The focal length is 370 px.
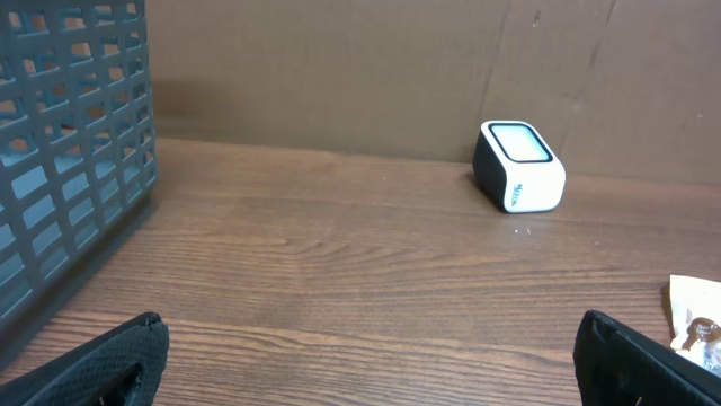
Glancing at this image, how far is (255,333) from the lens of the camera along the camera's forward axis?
296 millimetres

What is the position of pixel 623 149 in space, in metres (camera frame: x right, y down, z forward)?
(0.431, -0.091, 0.597)

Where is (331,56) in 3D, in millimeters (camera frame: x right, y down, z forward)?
(-47, -228, 563)

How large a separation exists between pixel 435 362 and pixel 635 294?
0.242m

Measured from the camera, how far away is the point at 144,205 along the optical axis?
1.368 feet

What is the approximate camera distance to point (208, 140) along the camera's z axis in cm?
64.8

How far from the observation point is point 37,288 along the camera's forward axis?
0.852ft

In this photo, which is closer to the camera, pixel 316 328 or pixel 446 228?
pixel 316 328

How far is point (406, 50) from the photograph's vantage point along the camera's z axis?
54.9cm

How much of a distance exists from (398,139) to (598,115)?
0.318 metres

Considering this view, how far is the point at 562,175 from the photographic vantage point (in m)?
0.477

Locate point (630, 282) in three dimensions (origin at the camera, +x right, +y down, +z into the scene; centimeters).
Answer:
(28.6, 8.3, 38.7)

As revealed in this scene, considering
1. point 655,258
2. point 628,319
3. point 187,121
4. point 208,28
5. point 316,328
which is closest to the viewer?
point 316,328

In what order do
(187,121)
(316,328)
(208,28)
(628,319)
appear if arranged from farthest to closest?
(187,121), (208,28), (628,319), (316,328)

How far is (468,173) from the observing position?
59.8cm

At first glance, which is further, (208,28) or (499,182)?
(208,28)

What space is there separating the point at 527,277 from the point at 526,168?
0.155 meters

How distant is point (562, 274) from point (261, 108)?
1.648ft

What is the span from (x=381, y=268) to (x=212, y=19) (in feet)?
1.507

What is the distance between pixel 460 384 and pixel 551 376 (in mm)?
75

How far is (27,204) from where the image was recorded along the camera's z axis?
24.0 cm

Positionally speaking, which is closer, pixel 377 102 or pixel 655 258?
pixel 655 258

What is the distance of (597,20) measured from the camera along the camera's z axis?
509 millimetres
